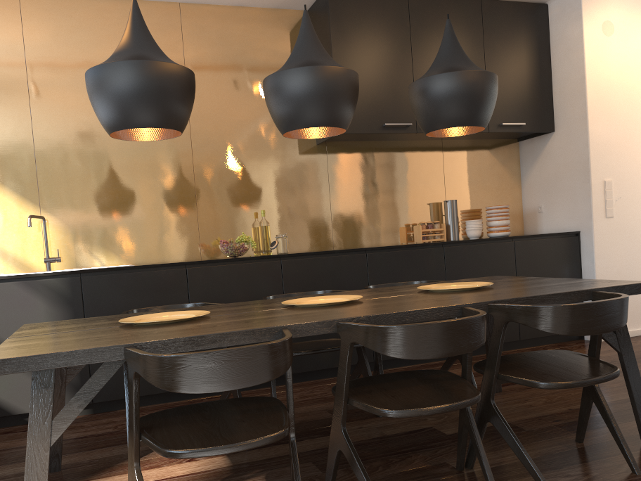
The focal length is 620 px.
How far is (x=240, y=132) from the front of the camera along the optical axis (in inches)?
190

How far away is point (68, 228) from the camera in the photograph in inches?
173

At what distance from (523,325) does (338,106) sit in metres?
2.98

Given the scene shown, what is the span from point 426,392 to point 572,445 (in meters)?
0.91

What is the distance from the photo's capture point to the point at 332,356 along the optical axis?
14.0 feet

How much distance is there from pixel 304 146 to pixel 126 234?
153 centimetres

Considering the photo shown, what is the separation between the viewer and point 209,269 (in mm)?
4015

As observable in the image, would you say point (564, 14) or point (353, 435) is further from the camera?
point (564, 14)

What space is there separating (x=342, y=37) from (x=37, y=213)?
98.2 inches

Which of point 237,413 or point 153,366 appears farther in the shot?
point 237,413

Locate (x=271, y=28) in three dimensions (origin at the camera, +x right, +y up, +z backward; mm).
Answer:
(-379, 1641, -4944)

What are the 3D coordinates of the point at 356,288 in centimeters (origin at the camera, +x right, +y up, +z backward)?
(25, -34, -436)

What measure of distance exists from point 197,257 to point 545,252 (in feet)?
8.91

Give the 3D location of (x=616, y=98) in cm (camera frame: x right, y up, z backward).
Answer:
(235, 112, -500)

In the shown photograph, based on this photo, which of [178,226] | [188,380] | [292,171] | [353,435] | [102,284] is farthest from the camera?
[292,171]

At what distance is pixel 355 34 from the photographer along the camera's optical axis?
4665mm

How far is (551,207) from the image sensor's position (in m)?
5.34

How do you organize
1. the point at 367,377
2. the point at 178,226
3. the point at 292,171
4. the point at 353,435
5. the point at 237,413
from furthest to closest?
the point at 292,171 → the point at 178,226 → the point at 353,435 → the point at 367,377 → the point at 237,413

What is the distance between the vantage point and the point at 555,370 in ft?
7.57

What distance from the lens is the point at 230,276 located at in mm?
4060

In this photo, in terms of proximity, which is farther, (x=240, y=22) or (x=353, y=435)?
(x=240, y=22)

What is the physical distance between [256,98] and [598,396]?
3387mm

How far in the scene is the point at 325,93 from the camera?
99.1 inches
